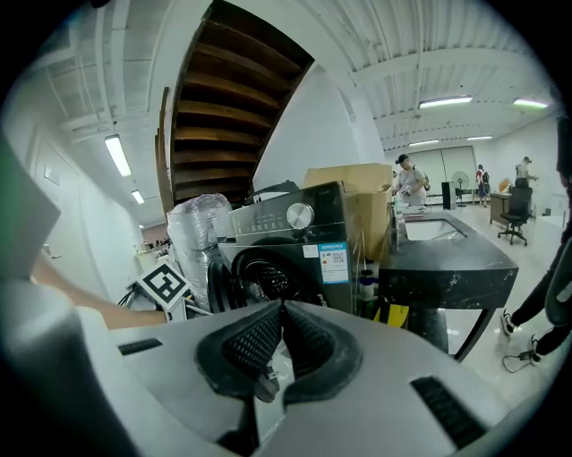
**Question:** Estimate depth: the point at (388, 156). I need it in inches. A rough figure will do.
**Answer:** 172 inches

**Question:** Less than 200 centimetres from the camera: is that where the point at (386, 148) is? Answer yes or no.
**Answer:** no

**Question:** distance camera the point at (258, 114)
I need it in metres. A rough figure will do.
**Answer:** 1.39 metres

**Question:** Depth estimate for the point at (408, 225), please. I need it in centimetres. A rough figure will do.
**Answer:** 69 centimetres

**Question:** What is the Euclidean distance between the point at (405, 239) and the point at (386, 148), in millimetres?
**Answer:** 6057 millimetres

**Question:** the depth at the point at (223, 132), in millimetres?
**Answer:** 1297 millimetres

